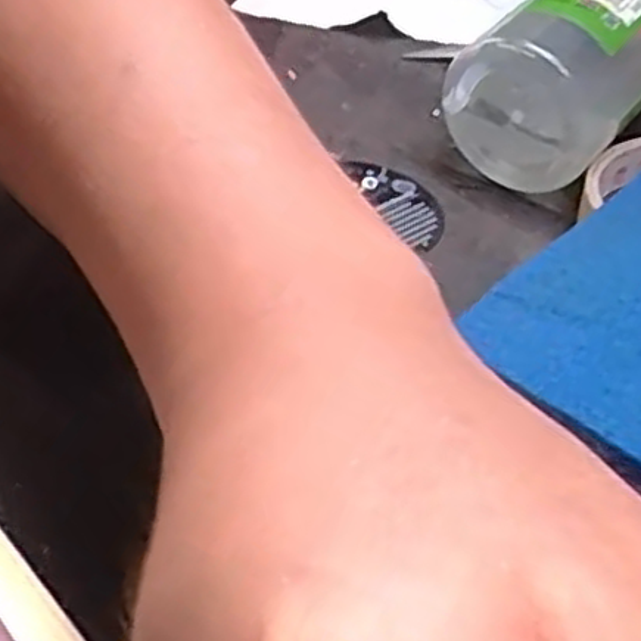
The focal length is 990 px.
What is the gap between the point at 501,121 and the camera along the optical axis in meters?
0.374

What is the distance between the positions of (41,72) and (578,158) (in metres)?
0.199

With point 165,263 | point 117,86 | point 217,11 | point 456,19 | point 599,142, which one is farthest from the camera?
point 456,19

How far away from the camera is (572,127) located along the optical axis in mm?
358

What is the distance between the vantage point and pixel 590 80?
344 millimetres

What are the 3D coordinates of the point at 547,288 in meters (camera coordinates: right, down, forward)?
(0.059, -0.009, 0.256)

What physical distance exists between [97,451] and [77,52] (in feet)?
0.398

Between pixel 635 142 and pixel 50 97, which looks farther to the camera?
pixel 635 142

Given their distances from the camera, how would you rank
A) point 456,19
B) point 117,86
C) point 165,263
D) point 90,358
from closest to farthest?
point 165,263
point 117,86
point 90,358
point 456,19

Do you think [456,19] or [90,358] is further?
[456,19]

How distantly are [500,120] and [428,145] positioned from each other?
0.050 m

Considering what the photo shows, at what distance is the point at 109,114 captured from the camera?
0.748 ft

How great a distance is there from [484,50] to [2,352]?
0.664 ft

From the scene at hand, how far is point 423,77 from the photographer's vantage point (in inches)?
17.91

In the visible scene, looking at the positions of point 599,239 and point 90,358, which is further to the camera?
point 90,358

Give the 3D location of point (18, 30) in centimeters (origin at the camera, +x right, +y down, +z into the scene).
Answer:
(-7.9, -7.6, 25.5)

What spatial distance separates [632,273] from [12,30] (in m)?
0.176

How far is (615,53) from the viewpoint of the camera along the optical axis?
0.355 meters

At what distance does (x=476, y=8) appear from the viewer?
472 mm

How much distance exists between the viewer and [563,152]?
361 millimetres

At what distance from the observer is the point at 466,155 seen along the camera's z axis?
39.1cm

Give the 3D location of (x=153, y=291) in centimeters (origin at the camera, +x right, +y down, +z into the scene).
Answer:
(-3.4, -0.6, 20.0)

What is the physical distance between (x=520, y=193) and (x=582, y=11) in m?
0.072
